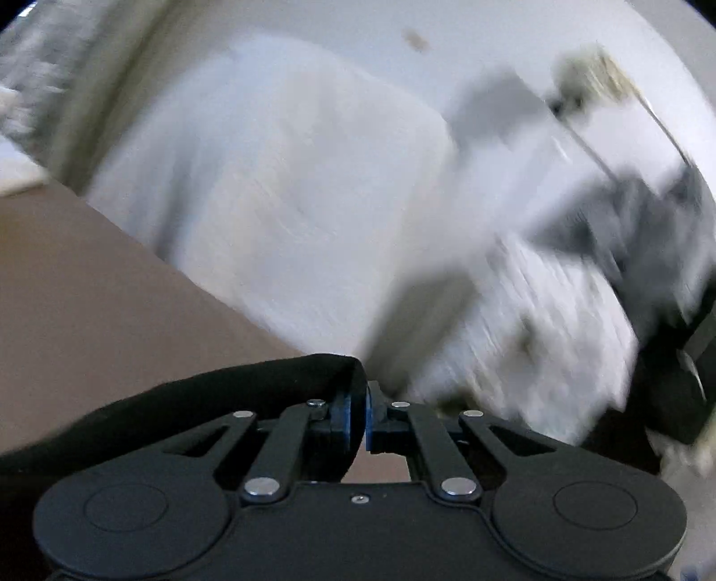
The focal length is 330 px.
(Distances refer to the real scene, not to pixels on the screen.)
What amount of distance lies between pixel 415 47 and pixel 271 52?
54.0cm

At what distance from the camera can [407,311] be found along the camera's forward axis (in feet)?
3.090

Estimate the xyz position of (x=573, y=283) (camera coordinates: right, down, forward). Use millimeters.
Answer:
(556, -72, 760)

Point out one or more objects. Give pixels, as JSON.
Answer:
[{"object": "black garment", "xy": [178, 402]}]

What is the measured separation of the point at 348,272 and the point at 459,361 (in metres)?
0.366

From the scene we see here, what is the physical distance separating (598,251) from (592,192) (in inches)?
9.81

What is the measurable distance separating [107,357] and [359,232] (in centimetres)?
55.2

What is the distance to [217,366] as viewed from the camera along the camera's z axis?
1.259 ft

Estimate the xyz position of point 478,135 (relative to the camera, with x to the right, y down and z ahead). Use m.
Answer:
(0.366, -0.561, 0.918)

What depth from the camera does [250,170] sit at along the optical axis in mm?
618

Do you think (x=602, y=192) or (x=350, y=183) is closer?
(x=350, y=183)

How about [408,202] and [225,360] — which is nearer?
[225,360]

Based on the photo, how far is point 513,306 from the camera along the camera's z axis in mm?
758

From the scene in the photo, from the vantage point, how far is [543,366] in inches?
31.32

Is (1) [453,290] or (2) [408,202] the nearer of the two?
(2) [408,202]

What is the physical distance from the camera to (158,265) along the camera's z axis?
470 millimetres

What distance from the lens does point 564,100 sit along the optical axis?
32.18 inches

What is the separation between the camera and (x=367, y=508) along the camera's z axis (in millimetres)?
51
